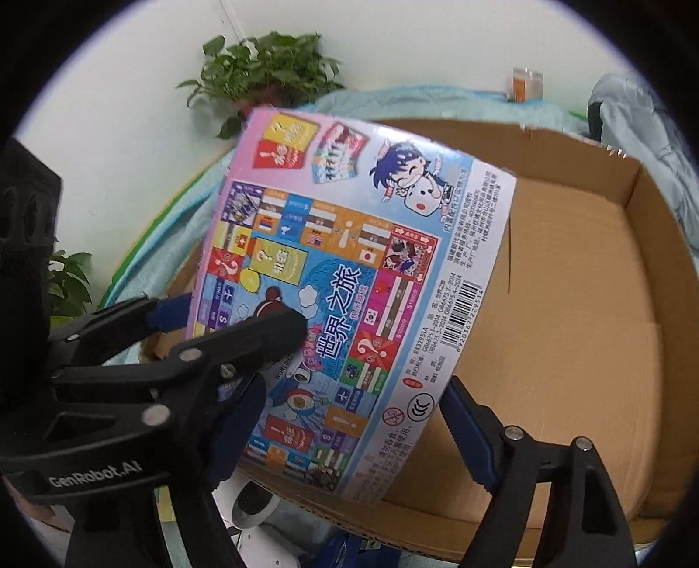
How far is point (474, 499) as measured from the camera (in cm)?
11.6

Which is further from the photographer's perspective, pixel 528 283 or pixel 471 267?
pixel 528 283

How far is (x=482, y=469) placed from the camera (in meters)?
0.06

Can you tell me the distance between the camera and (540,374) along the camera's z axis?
5.73 inches

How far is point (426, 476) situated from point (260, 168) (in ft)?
0.61

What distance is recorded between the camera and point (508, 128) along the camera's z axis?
0.22 meters

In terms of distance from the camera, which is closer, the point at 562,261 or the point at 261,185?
the point at 261,185

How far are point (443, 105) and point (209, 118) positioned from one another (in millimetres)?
687

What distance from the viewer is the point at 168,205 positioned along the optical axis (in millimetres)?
608

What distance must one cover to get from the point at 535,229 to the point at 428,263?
19.4cm

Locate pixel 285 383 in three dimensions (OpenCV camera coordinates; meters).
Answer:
(-0.027, 0.035, 0.107)

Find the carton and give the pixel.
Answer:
[629,184]

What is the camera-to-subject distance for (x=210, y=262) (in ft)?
0.34

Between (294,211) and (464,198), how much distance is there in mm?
64

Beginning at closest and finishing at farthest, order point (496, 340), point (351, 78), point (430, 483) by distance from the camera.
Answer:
point (430, 483)
point (496, 340)
point (351, 78)

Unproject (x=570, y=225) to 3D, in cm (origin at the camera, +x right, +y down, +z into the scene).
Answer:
(22.2, -7.5, 19.6)

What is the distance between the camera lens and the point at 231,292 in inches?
4.12

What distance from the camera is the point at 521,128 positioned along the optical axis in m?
0.21
